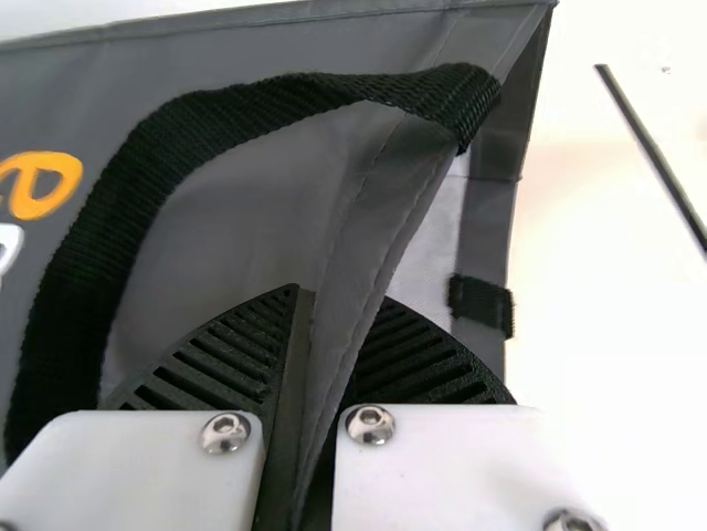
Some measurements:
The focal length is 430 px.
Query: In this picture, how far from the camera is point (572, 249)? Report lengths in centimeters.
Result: approx. 41.4 centimeters
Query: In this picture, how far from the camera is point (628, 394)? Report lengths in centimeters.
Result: approx. 36.7 centimeters
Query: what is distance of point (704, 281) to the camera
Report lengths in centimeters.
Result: approx. 41.9 centimeters
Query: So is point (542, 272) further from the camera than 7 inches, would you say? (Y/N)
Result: Y
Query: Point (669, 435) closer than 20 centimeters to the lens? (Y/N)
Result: N
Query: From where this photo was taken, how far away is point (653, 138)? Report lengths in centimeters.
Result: approx. 48.3 centimeters
